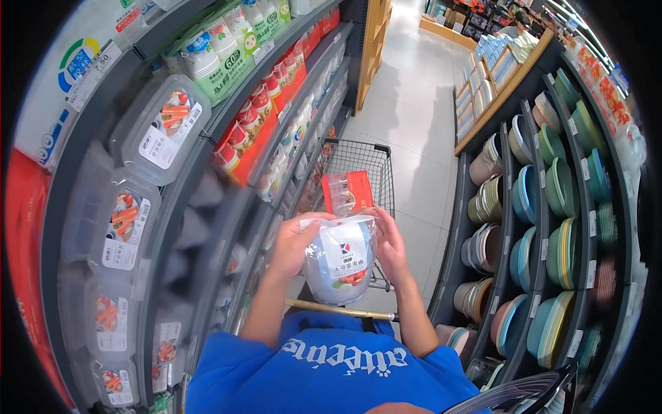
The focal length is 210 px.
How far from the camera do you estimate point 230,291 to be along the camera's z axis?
33.24 inches

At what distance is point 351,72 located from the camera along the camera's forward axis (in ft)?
4.695

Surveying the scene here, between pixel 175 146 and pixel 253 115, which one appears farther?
pixel 253 115

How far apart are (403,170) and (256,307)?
5.936 ft

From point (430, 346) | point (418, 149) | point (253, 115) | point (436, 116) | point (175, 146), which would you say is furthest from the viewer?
point (436, 116)

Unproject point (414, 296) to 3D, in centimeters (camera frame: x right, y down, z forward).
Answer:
(17.8, 17.0, 39.9)

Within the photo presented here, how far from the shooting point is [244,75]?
424 millimetres

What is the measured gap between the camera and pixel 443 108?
2112 millimetres

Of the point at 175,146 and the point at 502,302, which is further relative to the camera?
the point at 502,302

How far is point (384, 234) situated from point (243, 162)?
18.63 inches

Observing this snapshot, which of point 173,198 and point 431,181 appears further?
point 431,181

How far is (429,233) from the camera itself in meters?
1.729

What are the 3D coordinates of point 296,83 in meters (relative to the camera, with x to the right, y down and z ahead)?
(-0.132, -0.532, 0.734)

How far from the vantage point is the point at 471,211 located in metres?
1.448

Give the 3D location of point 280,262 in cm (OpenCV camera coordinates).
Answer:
(-8.0, 7.9, 34.2)

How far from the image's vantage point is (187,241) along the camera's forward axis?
55.6 centimetres

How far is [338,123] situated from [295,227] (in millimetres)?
1628

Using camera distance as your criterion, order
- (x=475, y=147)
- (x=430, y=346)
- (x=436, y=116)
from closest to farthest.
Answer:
(x=430, y=346) < (x=475, y=147) < (x=436, y=116)

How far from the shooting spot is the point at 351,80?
150.5 cm

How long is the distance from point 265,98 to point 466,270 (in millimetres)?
1812

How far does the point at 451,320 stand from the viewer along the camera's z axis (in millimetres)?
1421

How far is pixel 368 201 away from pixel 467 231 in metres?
1.048

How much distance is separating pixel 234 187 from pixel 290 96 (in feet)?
1.349
